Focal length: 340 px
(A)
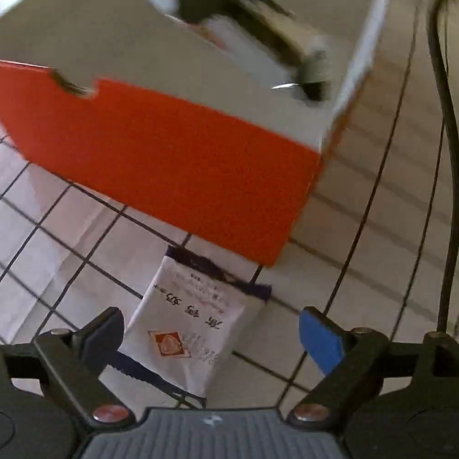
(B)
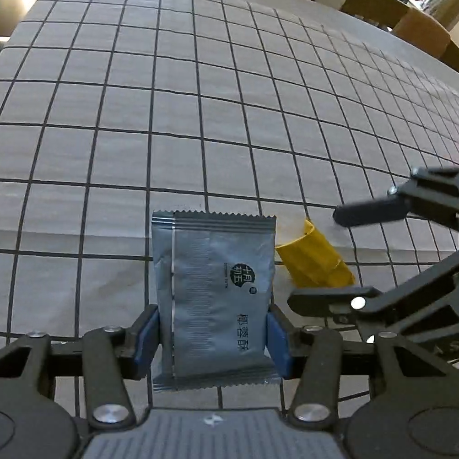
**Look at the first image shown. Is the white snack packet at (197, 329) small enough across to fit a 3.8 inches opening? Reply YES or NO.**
YES.

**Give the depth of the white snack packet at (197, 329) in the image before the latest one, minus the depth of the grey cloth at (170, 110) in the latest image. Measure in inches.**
-2.7 inches.

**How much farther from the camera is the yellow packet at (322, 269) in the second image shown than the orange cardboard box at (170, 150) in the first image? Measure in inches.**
2.6 inches.

